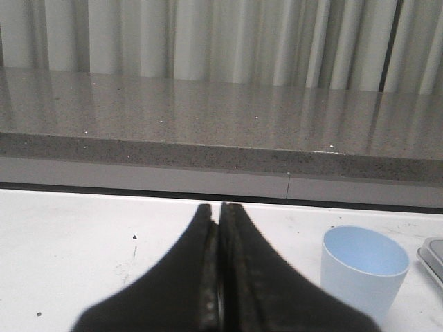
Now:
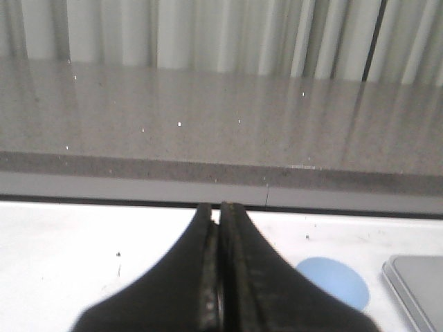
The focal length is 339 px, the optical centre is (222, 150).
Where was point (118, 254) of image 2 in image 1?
[134, 237]
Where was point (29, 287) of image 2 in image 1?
[41, 262]
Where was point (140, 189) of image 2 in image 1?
[157, 176]
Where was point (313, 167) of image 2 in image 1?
[337, 153]
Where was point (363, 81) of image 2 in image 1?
[380, 91]
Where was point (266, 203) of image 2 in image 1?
[286, 193]
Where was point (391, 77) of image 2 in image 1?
[408, 88]
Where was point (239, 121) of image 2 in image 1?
[257, 117]
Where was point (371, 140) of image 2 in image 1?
[394, 134]
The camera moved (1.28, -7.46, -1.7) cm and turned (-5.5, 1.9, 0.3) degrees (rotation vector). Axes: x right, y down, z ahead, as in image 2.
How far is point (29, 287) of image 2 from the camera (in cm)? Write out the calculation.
Same point in image 1: (41, 262)
Lens distortion: small
Without the rotation = (41, 262) rotated by (5.5, -1.9, -0.3) degrees = (32, 230)
Shift in y = 230 - 287 = -57 px
Pixels from centre = 230 - 150 = 80 px
Depth = (focal length · move down - pixels from centre · move ahead) / shift = (339 · (-7.46) - 80 · (-1.7)) / (-57) = (-2528.94 - (-136)) / (-57) = -2392.94 / (-57) = 42.0 cm
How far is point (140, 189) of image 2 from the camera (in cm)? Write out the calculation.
Same point in image 1: (157, 176)
Lens distortion: small
Without the rotation = (157, 176) rotated by (5.5, -1.9, -0.3) degrees = (146, 144)
Shift in y = 144 - 189 = -45 px
Pixels from centre = 144 - 150 = -6 px
Depth = (focal length · move down - pixels from centre · move ahead) / shift = (339 · (-7.46) - (-6) · (-1.7)) / (-45) = (-2528.94 - 10.2) / (-45) = -2539.14 / (-45) = 56.4 cm
